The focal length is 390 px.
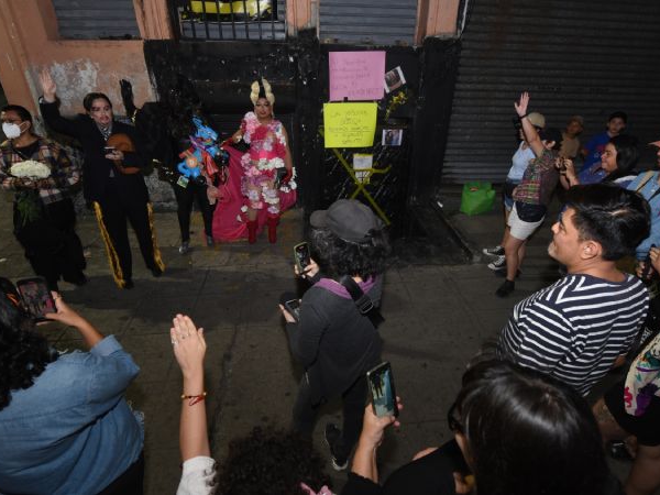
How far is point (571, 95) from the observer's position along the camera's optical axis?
678cm

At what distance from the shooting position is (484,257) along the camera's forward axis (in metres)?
5.54

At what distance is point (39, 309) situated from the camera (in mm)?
2065

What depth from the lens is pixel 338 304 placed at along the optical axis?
7.28ft

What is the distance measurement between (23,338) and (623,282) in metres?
2.78

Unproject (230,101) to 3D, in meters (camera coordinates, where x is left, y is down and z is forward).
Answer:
(1.49, -2.18, 5.93)

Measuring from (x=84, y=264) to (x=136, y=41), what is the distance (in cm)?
320

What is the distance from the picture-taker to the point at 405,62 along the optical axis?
5.87 m

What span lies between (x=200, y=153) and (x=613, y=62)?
271 inches

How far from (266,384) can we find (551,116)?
21.8 feet

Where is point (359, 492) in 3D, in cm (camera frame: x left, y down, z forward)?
(-11, 92, 148)

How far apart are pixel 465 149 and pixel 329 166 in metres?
2.85

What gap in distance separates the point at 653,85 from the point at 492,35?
10.6 feet

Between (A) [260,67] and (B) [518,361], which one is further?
(A) [260,67]

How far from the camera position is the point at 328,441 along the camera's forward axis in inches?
118

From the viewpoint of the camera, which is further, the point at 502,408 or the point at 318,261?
the point at 318,261

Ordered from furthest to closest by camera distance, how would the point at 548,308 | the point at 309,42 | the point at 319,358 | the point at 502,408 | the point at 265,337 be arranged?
the point at 309,42 > the point at 265,337 > the point at 319,358 > the point at 548,308 > the point at 502,408

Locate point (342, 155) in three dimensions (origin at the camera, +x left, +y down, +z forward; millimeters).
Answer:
(-186, -1336, 5744)

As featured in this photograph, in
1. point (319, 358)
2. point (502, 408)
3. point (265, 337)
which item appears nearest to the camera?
point (502, 408)

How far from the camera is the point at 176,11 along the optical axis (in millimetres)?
5702

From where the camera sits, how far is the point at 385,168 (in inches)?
231

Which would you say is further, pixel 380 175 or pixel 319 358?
pixel 380 175

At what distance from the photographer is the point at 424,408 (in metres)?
3.46
